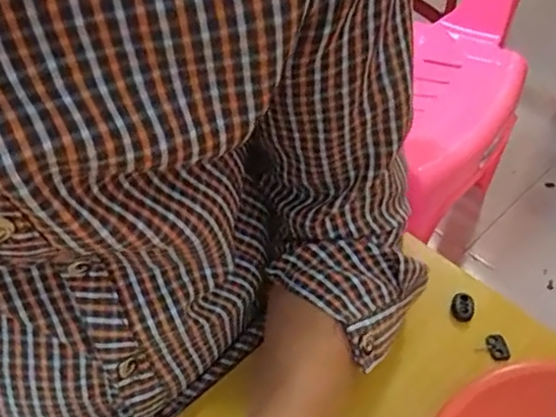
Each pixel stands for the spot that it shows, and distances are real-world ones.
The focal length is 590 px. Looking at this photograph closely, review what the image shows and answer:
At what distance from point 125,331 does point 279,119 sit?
0.440 feet

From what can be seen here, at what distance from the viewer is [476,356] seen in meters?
0.392

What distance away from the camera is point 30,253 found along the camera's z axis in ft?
0.751

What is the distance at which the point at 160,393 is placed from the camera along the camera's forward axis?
0.337 m

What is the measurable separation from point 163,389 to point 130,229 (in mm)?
136

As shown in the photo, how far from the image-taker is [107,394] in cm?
32.4

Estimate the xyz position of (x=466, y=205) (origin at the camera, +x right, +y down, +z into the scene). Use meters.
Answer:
(0.357, -0.006, 1.120)

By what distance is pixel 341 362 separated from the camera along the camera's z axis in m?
0.308

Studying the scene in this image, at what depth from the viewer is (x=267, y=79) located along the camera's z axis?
8.87 inches

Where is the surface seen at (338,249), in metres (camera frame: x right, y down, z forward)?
(0.034, 0.023, 0.338)

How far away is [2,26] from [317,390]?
0.692ft

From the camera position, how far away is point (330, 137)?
0.960 feet

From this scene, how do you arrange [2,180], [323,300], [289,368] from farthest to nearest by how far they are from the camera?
[323,300], [289,368], [2,180]

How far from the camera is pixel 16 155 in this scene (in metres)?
0.189

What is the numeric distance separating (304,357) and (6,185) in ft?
0.555

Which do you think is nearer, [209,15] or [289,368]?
[209,15]

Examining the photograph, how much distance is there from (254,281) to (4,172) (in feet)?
0.655

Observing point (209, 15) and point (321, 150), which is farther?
point (321, 150)

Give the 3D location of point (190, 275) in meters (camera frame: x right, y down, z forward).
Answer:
(-0.048, 0.037, 0.320)

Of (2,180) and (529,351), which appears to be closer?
(2,180)

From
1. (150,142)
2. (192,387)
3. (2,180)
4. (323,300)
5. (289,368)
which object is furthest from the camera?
(192,387)

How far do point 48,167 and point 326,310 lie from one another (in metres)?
0.174

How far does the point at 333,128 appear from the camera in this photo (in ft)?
0.949
